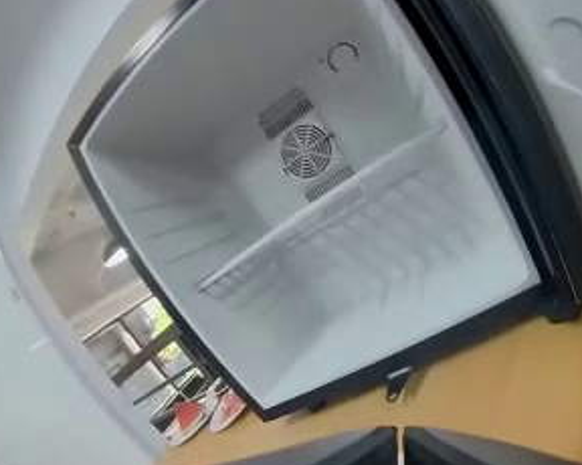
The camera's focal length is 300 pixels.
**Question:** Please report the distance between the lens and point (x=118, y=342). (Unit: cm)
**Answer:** 473.9 centimetres.

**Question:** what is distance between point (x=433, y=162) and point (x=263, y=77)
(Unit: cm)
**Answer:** 28.6 centimetres.

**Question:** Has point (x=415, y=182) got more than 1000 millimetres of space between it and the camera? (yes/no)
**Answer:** No.

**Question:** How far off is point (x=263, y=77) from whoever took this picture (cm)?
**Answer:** 47.1 centimetres.

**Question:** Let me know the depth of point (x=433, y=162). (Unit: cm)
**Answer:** 41.5 centimetres.

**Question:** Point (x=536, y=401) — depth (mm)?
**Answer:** 159 millimetres.

